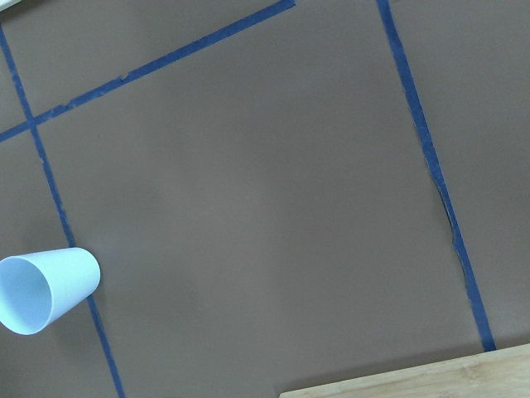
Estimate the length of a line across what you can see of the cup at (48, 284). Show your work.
True size ~ 7.1 cm
Edges: (44, 251), (53, 321)
Size in pixels = sqrt((53 - 44)**2 + (321 - 251)**2) = 71 px
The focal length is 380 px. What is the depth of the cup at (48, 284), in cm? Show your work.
Distance from the camera = focal length * true size / size in pixels = 380 * 7.1 / 71 = 38.0 cm
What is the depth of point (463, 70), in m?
0.324
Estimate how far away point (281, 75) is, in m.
0.362
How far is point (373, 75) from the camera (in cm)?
34.2
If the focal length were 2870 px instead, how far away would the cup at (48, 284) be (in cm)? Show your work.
Distance from the camera = focal length * true size / size in pixels = 2870 * 7.1 / 71 = 287.0 cm
